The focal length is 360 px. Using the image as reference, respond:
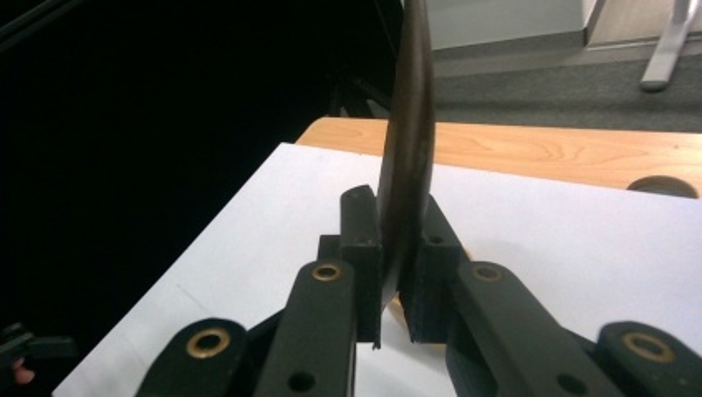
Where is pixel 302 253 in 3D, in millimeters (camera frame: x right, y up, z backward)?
(-61, -71, -456)

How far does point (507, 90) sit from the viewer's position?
1.520 metres

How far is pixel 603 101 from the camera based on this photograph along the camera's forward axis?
125.8 cm

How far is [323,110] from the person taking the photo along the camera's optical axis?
155.5 cm

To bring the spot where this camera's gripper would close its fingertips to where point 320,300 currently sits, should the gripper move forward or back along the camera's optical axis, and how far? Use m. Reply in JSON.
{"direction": "back", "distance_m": 0.049}

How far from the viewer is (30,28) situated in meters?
0.815

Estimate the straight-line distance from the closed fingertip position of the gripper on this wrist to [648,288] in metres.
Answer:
0.269

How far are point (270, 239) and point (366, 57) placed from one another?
3.906ft

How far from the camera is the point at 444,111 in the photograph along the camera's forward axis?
161.2cm

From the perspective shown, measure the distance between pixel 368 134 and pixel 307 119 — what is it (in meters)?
0.932

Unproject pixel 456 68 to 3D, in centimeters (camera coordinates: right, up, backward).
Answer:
(52.8, 64.7, -179.3)

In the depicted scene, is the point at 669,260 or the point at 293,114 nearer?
the point at 669,260

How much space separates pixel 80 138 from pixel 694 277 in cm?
116.6

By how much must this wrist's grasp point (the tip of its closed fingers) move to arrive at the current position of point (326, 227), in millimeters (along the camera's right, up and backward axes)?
(-39, -32, -354)

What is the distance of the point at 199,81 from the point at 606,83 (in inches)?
55.83

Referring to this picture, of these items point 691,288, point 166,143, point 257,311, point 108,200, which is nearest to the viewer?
point 691,288

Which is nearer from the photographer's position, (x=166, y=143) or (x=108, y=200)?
(x=108, y=200)

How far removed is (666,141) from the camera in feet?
1.175

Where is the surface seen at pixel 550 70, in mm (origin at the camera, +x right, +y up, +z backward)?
(831, 531, -1485)

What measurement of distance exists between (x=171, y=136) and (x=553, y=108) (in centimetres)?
133.4

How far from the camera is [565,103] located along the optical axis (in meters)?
1.329

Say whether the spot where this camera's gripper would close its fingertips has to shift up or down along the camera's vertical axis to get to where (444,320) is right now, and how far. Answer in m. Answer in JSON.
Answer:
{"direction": "down", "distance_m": 0.021}

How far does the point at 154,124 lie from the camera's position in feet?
3.424

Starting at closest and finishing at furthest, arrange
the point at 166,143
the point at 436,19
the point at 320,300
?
the point at 320,300
the point at 166,143
the point at 436,19

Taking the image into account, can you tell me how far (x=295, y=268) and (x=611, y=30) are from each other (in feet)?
5.696

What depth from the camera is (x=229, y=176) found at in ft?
4.105

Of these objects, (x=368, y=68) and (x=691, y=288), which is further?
(x=368, y=68)
